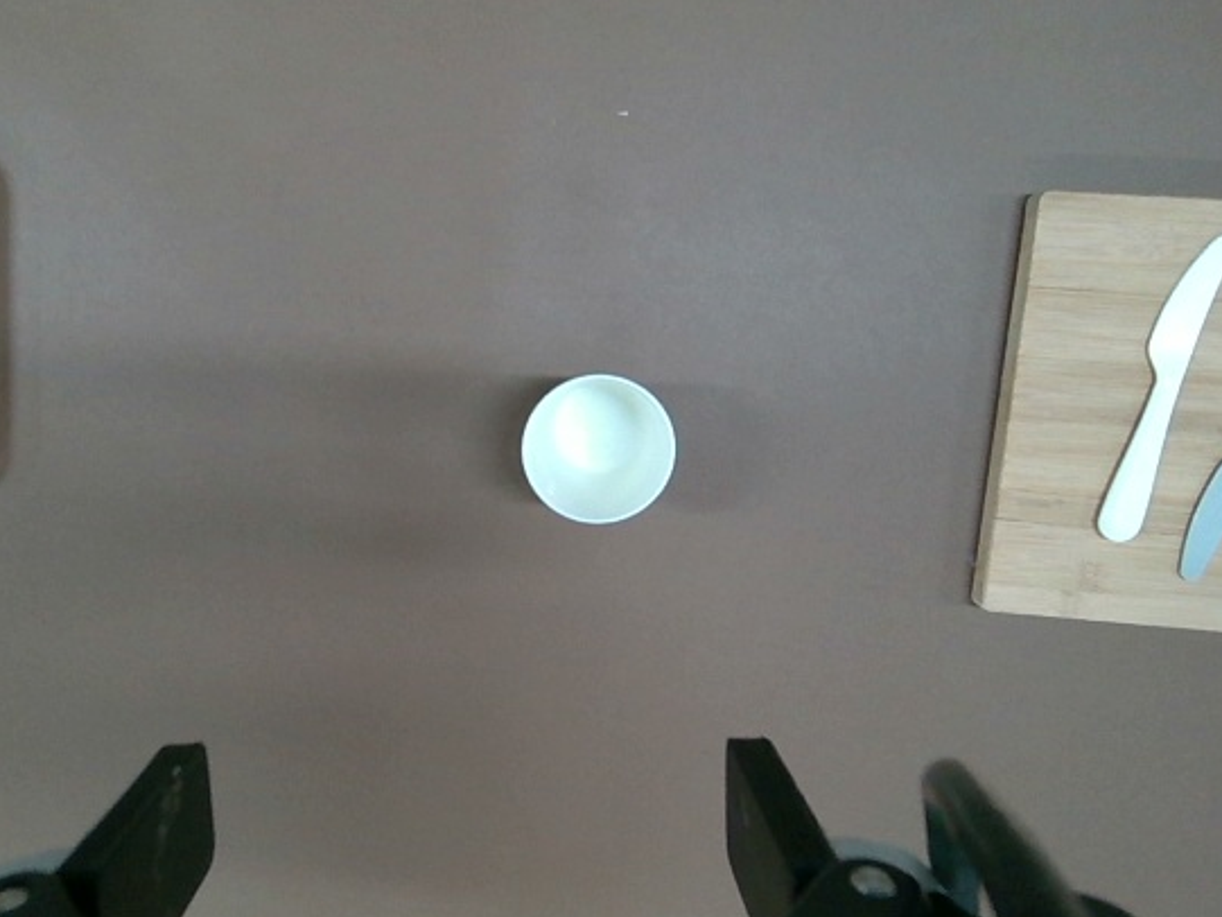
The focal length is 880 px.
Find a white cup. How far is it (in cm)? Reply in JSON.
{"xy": [597, 448], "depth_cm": 51.8}
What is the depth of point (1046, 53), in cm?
47.1
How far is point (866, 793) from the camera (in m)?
0.53
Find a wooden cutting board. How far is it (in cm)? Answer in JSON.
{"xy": [1103, 256], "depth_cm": 46.9}
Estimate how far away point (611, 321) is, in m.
0.51
